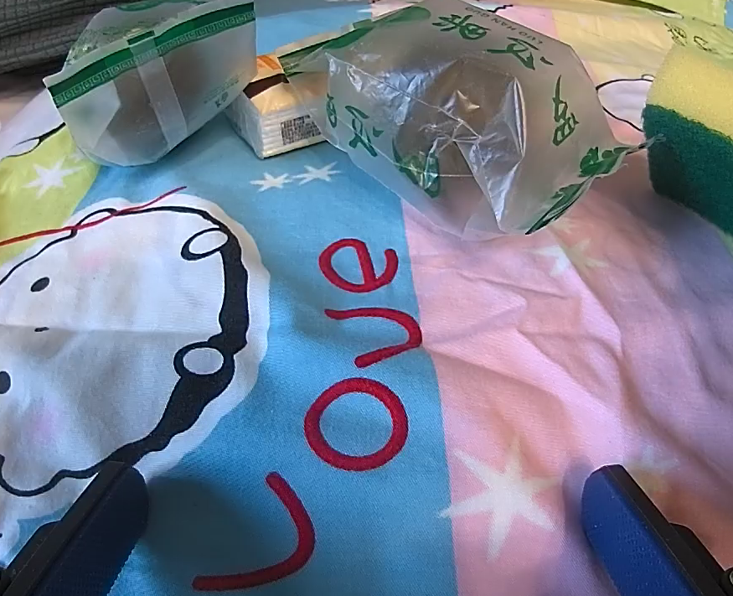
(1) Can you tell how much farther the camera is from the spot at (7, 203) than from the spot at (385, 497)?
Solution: 0.071 m more distance.
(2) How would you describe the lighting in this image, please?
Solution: Fairly soft and slightly dim, with glare on the plastic.
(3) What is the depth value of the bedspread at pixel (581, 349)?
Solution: The depth is 0.126 m.
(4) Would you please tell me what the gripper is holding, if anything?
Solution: The gripper isn't holding anything; its fingers are open and empty.
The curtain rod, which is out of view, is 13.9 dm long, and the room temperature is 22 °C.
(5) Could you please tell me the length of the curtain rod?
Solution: The curtain rod is 13.9 dm long.
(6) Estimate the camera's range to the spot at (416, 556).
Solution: Around 0.094 m.
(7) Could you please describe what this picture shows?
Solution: Two blue-and-black gripper fingers reach over a colourful cartoon-print cloth with red lettering, with two translucent plastic bags printed in green, a small packet and a yellow-and-green sponge towards the back.
